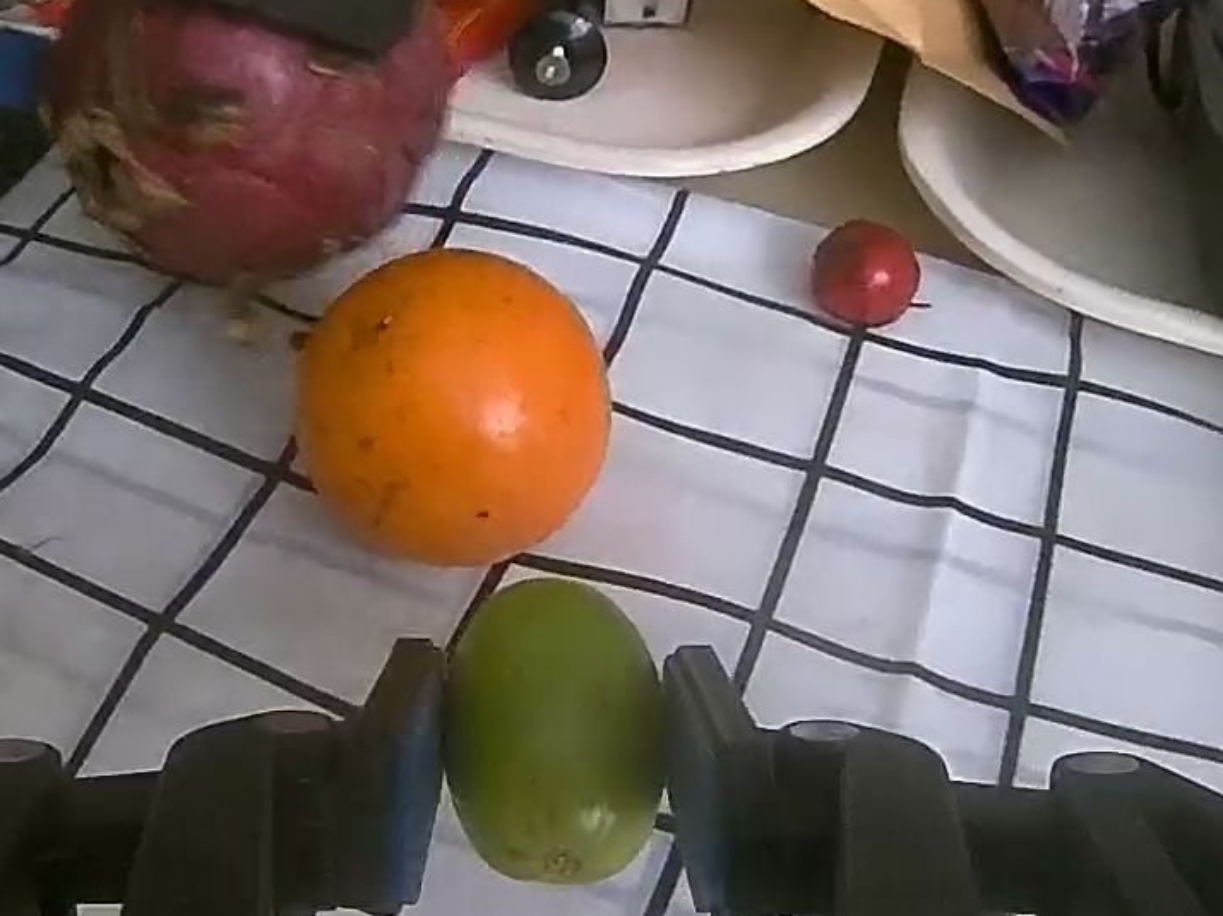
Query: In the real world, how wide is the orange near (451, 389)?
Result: 5.0 cm
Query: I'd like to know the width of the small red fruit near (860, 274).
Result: 2.3 cm
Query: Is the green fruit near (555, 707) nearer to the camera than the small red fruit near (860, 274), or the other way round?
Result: the green fruit
